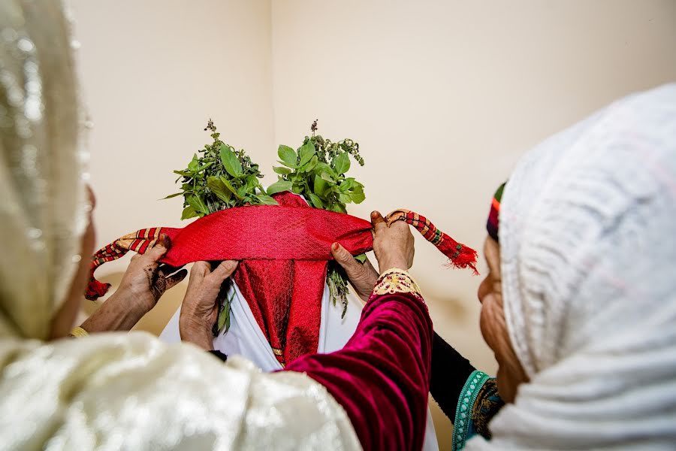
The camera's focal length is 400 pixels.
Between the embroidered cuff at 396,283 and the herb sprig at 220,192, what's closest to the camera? embroidered cuff
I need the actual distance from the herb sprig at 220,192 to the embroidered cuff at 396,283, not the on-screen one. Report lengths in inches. 14.6
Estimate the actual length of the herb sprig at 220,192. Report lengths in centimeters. 40.8
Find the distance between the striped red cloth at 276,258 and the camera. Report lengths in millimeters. 711
